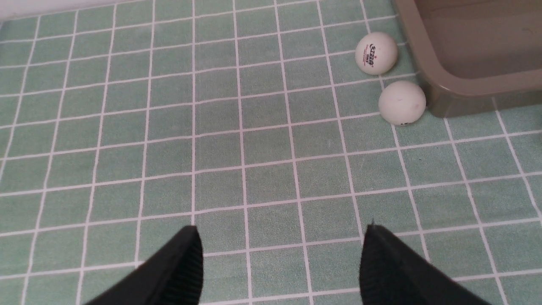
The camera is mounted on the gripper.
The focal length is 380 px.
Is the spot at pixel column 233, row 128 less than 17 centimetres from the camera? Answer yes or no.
No

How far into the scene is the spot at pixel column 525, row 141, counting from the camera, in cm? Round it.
34 centimetres

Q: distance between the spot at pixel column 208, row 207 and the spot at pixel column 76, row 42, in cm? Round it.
27 centimetres

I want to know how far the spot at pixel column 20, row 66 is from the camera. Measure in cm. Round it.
43 centimetres

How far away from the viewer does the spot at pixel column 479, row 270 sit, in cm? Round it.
30 centimetres

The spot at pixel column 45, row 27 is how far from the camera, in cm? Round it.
46 centimetres

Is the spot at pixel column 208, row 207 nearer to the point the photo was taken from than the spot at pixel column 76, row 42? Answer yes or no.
Yes

